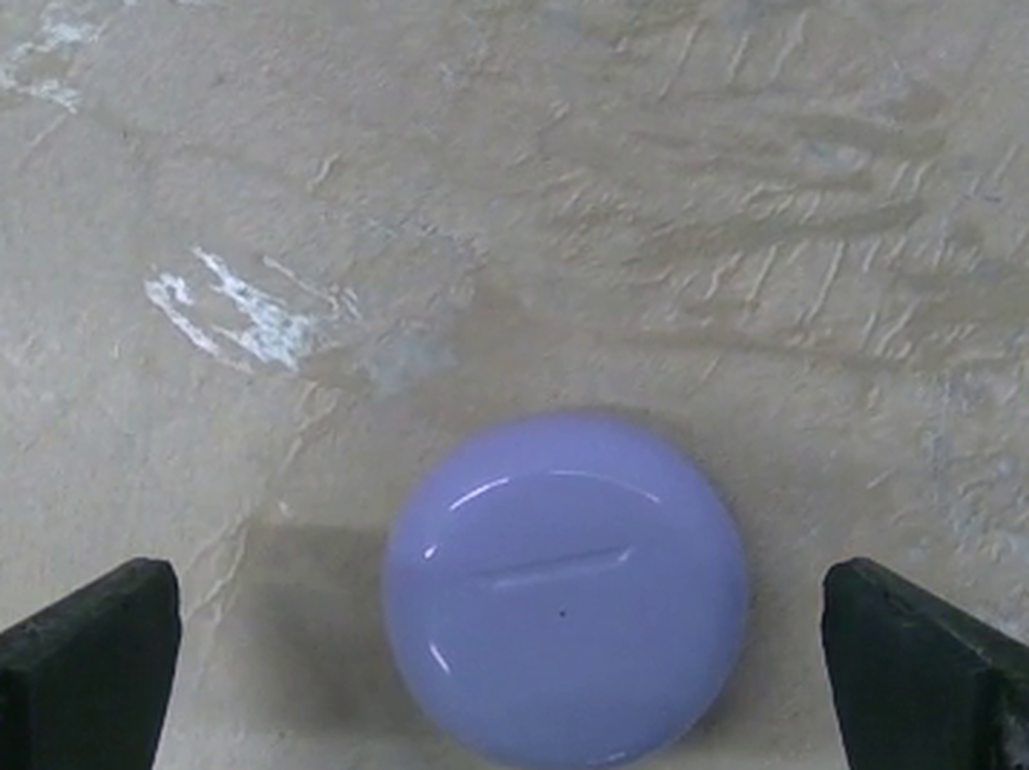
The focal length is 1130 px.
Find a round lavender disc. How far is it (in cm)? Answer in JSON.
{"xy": [567, 593], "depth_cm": 14.5}
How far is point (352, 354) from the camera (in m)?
0.164
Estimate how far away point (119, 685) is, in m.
0.129
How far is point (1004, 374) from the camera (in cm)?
16.0
